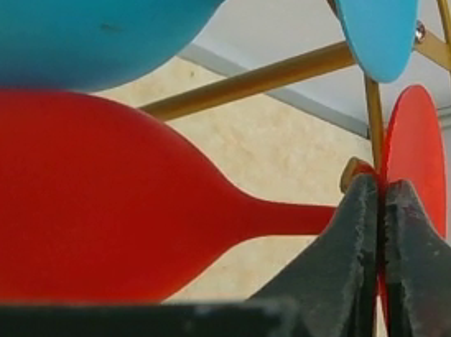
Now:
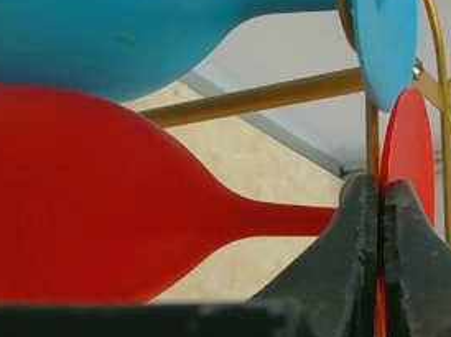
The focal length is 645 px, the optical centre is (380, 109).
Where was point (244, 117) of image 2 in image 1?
[264, 93]
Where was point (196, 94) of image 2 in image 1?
[211, 73]
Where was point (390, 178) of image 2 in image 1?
on the gripper
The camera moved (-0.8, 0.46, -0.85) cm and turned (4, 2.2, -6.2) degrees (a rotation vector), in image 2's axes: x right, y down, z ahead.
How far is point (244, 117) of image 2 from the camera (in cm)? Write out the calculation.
In image 1: (264, 93)
Lens distortion: small
Without the rotation = (264, 93) rotated by (-4, -2.2, 6.2) degrees = (238, 124)
Disparity in y = 124 - 117 = 7 px, too small to triangulate
Estimated depth ≈ 79.2 cm
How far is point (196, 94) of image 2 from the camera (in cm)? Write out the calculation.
In image 1: (211, 73)
Lens distortion: small
Without the rotation = (211, 73) rotated by (-4, -2.2, 6.2) degrees = (187, 98)
Disparity in x = 187 - 196 = -9 px, too small to triangulate
Estimated depth ≈ 69.6 cm
